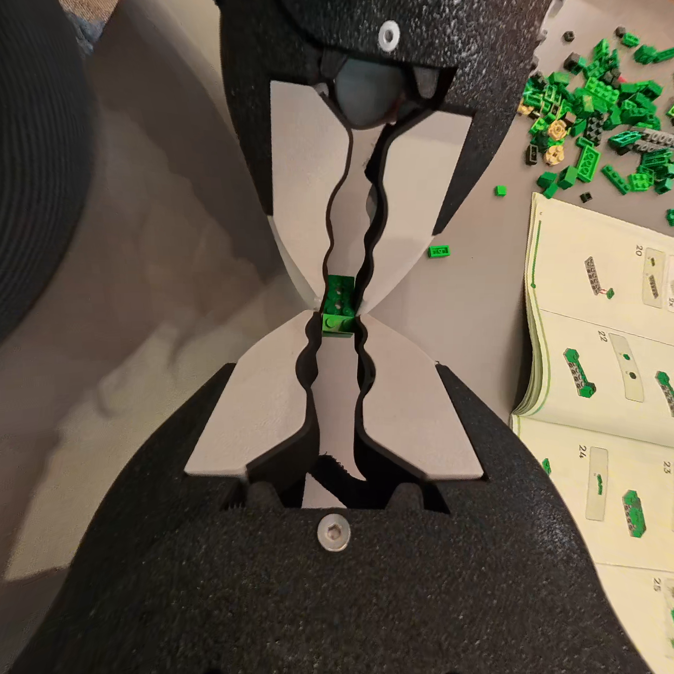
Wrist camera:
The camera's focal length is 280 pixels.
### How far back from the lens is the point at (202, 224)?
Around 19.5 cm.

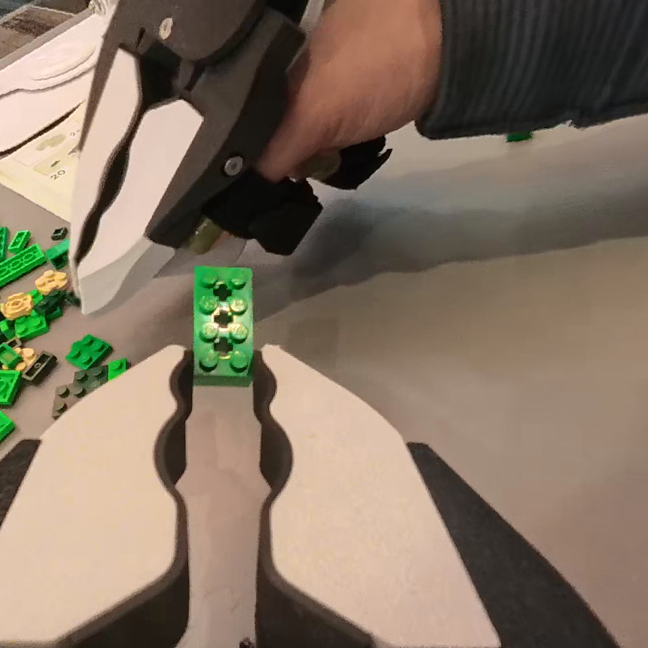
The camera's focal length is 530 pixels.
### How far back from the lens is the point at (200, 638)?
Around 13.9 cm.

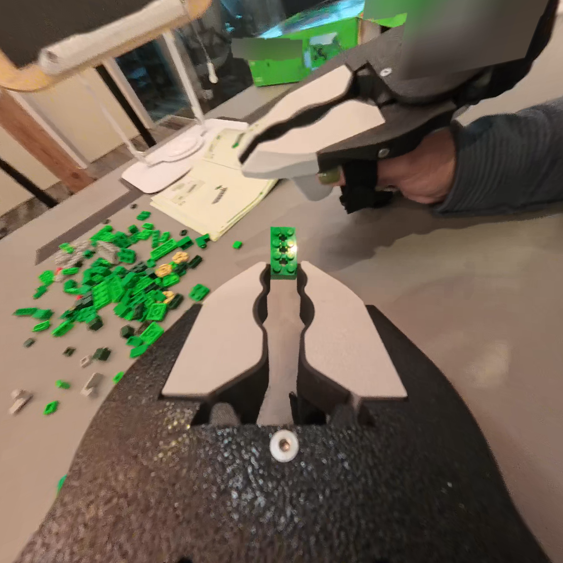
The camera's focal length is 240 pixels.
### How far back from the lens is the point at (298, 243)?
Around 22.9 cm.

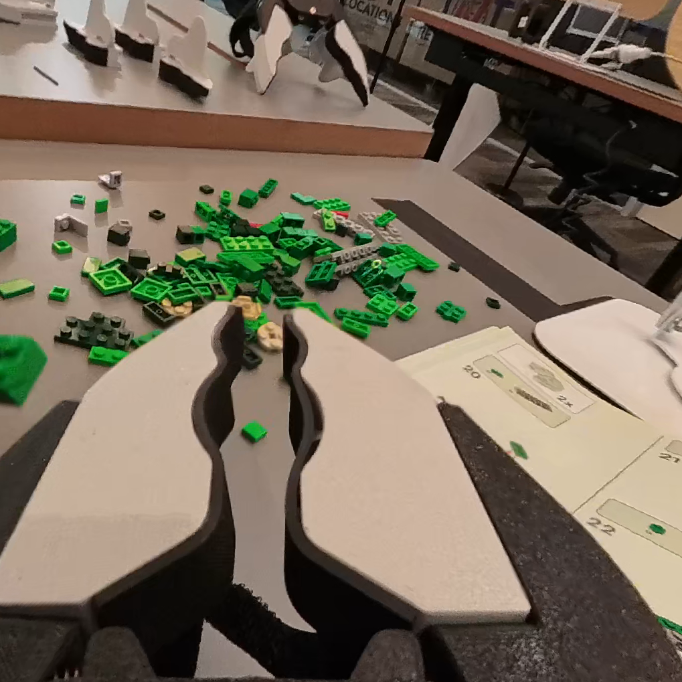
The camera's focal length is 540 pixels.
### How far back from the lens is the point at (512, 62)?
Around 187.6 cm.

